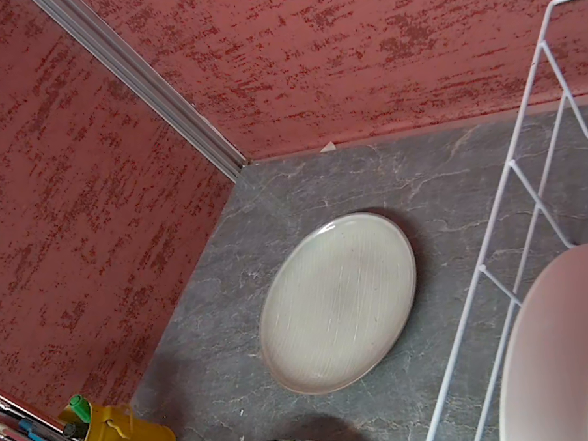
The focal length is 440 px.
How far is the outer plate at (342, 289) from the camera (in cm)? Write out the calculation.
Actual size ≈ 20.2 cm
Edge pixels: (284, 385), (392, 223)
Size in pixels = √((392 - 284)² + (385 - 223)²) = 195 px
Distance = focal length × actual size / size in pixels = 440 × 20.2 / 195 = 45.6 cm
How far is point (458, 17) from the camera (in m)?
0.446
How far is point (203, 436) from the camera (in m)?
0.525
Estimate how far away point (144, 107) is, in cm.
71.1
